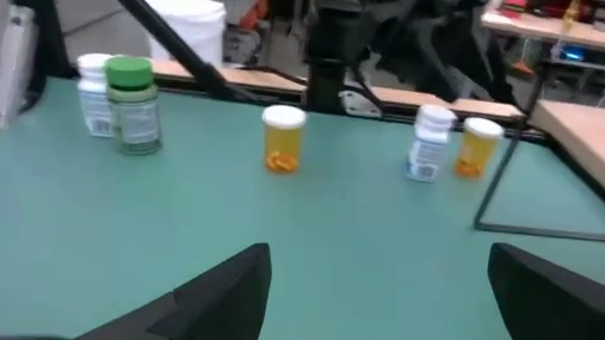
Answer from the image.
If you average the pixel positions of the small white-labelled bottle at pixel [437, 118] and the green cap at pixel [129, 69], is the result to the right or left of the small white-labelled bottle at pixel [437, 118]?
left
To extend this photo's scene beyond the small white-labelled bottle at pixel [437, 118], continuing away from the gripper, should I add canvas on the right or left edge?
right
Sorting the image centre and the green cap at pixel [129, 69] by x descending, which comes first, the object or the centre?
the centre
